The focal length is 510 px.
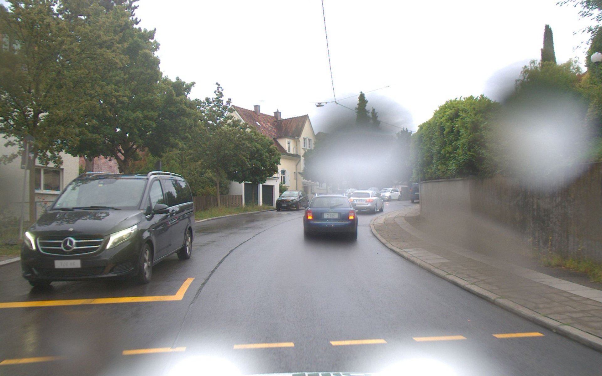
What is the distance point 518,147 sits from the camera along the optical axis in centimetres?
1093

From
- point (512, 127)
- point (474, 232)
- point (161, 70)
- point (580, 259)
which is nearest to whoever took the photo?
point (580, 259)

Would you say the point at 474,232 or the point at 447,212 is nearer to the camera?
the point at 474,232

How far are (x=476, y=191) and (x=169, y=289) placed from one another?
31.3 feet

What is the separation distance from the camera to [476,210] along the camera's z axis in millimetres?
14320

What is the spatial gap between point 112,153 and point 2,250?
1192cm

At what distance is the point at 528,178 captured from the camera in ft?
37.0

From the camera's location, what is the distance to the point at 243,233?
18.8m

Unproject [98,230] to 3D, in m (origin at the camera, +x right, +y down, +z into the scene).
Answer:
(-3.19, 0.66, 7.80)

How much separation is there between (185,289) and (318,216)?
762 cm

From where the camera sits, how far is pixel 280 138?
57116 mm

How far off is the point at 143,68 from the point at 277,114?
43.7 m

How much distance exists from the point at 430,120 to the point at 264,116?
43663mm

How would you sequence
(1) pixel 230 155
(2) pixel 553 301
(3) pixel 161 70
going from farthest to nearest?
(1) pixel 230 155 → (3) pixel 161 70 → (2) pixel 553 301

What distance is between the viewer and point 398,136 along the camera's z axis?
67.6 meters

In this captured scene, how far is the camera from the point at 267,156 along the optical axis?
37.2 meters

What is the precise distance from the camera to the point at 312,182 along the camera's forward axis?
195ft

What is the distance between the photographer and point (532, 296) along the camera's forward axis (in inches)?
283

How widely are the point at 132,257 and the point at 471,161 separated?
31.6ft

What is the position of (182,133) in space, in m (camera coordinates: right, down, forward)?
(-5.87, -2.33, 24.04)

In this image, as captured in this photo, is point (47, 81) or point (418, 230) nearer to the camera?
point (47, 81)

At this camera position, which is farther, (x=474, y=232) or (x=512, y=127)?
(x=474, y=232)

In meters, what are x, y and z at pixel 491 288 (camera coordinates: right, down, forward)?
(2.87, 1.52, 7.81)
